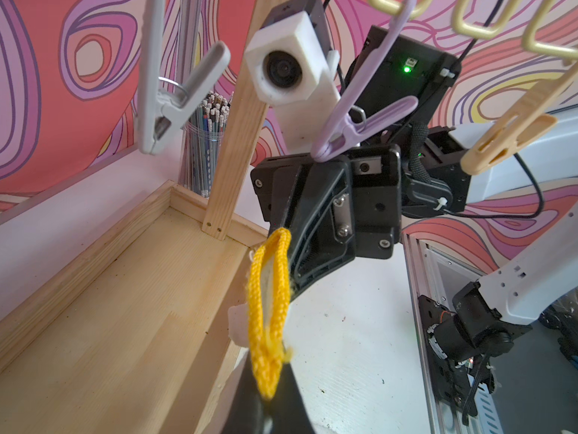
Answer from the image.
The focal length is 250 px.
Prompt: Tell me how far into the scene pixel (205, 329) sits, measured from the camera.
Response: approximately 13.8 inches

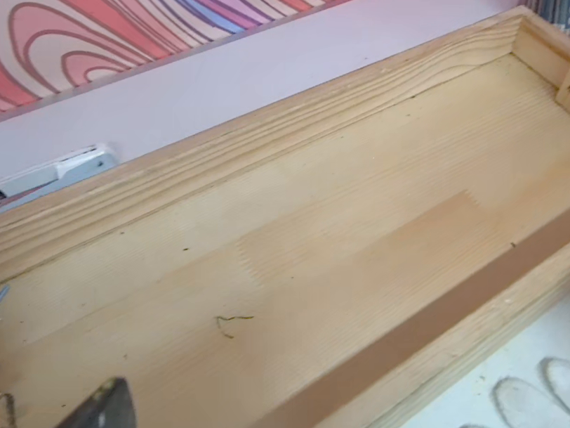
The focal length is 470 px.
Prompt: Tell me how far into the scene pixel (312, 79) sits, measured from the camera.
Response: approximately 19.4 inches

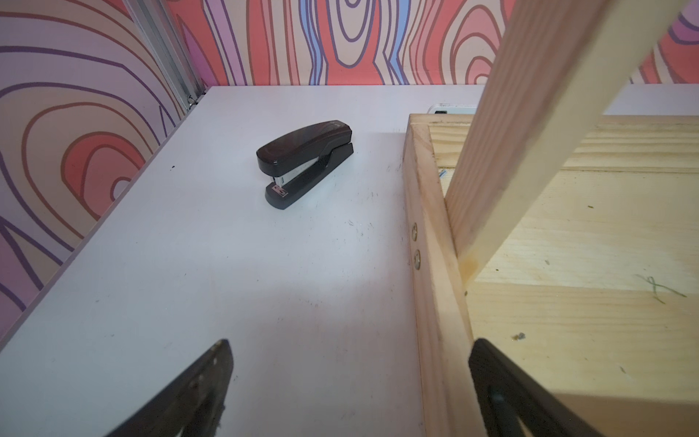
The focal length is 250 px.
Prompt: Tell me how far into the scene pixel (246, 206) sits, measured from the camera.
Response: approximately 9.2 inches

